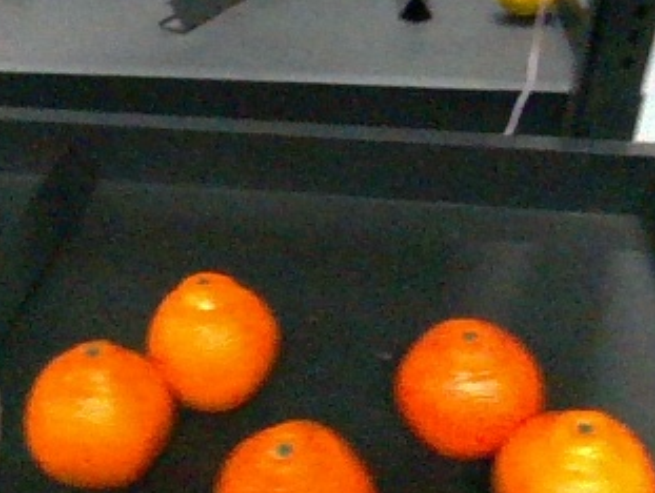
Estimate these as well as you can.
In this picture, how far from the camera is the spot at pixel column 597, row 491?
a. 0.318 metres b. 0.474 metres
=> b.
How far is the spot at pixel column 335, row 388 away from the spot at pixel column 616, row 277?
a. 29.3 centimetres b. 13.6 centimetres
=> a.
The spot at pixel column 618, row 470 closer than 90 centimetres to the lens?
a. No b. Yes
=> b.
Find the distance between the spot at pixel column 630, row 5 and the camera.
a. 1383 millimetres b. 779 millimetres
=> b.
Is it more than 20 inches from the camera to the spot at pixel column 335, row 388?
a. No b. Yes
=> b.
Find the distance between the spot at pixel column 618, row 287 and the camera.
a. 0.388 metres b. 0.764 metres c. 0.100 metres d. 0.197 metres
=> b.
